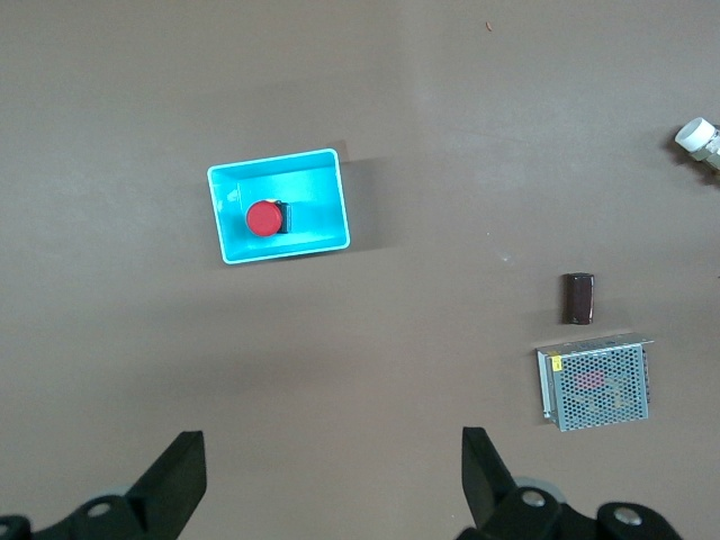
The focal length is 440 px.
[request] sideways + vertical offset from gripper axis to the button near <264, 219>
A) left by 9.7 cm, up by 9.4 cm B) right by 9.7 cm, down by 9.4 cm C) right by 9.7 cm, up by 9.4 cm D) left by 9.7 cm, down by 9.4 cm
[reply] A
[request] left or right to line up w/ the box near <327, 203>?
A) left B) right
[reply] A
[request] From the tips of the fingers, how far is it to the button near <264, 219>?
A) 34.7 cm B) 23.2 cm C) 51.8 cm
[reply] A
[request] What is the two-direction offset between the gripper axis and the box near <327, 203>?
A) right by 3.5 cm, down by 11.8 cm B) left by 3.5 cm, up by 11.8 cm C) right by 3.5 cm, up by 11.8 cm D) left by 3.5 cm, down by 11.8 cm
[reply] B
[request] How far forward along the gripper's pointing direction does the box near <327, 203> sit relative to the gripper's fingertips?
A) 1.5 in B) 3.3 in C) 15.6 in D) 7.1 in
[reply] C
